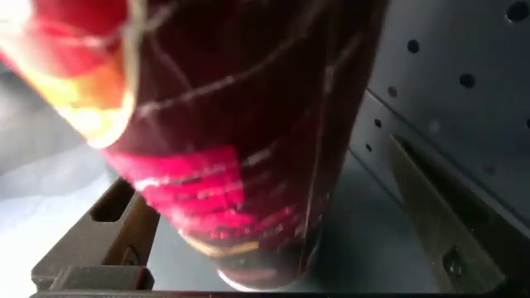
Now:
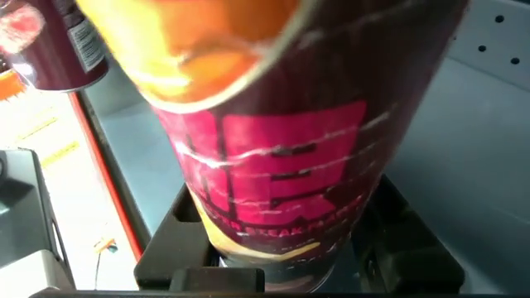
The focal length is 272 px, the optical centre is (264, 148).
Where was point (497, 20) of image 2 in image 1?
[376, 124]
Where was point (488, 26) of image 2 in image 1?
[370, 126]
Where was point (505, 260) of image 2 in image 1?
out of view
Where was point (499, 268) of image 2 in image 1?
out of view
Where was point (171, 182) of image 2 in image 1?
out of view
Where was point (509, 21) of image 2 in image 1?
[387, 131]
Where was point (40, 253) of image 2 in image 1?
out of view
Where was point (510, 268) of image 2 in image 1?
out of view
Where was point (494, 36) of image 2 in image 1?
[377, 139]
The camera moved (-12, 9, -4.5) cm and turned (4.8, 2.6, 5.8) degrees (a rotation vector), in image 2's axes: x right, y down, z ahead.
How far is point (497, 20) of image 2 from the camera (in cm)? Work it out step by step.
In image 1: (376, 124)
Lens distortion: small
Without the rotation = (376, 124) rotated by (-4.8, -2.6, -5.8) degrees = (359, 137)
Shift in x = 359 - 497 = -138 px
Pixels from centre = 359 - 264 = 95 px
Depth = (focal length * move right - pixels from centre * move ahead) / shift = (272 * (-12) - 95 * (-4.5)) / (-138) = (-3264 - (-427.5)) / (-138) = -2836.5 / (-138) = 20.6 cm
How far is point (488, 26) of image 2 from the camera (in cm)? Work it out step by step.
In image 1: (370, 126)
Lens distortion: small
Without the rotation = (370, 126) rotated by (-4.8, -2.6, -5.8) degrees = (354, 139)
Shift in x = 354 - 488 = -134 px
Pixels from centre = 354 - 264 = 90 px
Depth = (focal length * move right - pixels from centre * move ahead) / shift = (272 * (-12) - 90 * (-4.5)) / (-134) = (-3264 - (-405)) / (-134) = -2859 / (-134) = 21.3 cm
